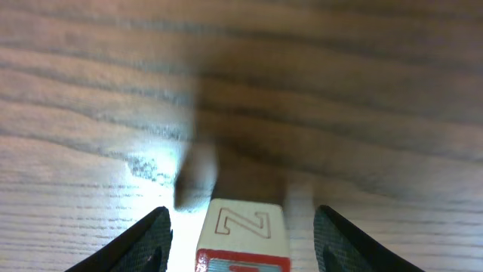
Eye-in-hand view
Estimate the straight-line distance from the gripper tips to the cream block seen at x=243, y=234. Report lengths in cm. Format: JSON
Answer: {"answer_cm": 1.4}
